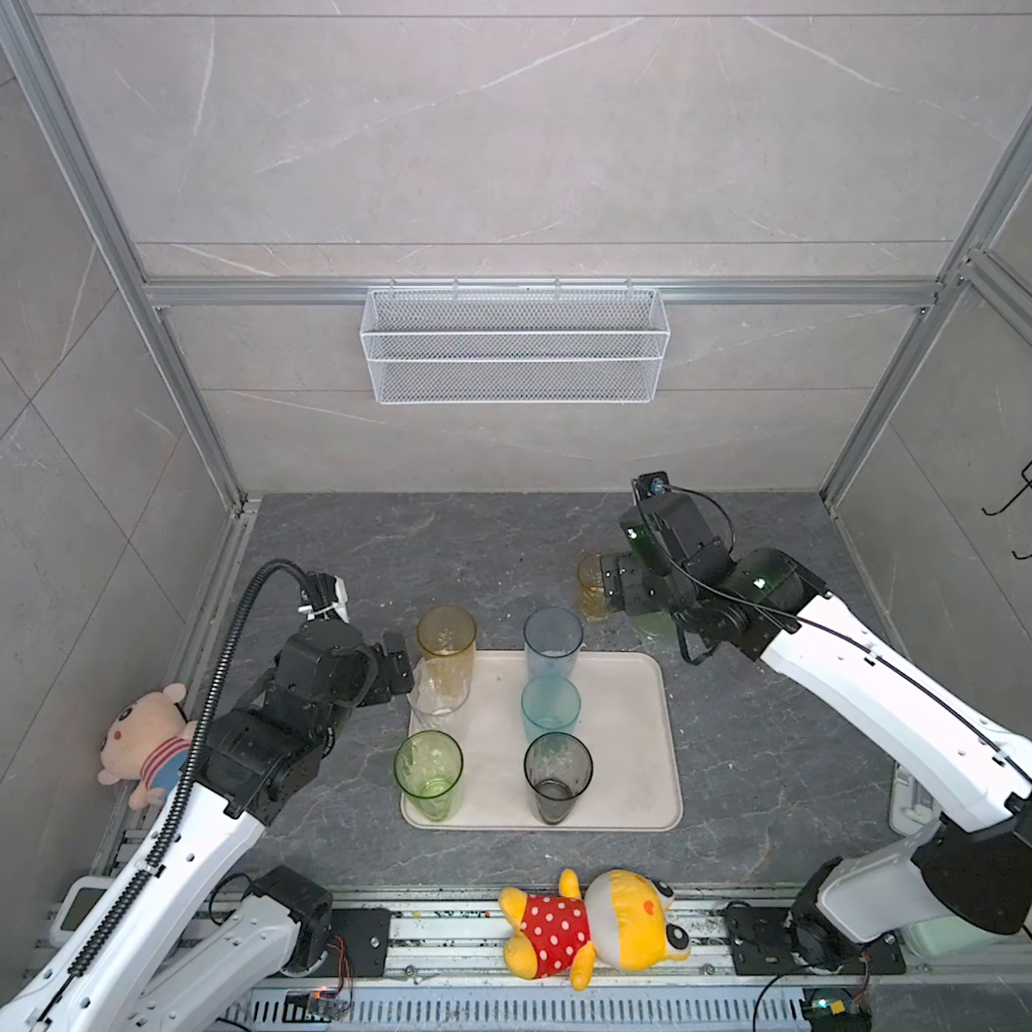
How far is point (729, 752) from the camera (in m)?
0.906
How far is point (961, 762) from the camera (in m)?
0.423
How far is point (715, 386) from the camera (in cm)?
107.4
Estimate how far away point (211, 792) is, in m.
0.470
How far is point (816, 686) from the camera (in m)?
0.488
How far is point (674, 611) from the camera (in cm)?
57.1
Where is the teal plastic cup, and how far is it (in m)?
(543, 710), 0.916 m
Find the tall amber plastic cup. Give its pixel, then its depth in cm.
(446, 655), 85.2 cm
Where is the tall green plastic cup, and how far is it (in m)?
(428, 776), 0.852 m
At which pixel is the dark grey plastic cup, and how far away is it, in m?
(559, 766), 0.716 m
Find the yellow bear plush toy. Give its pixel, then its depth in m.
(625, 920), 0.691 m
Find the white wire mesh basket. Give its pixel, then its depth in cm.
(418, 350), 90.6 cm
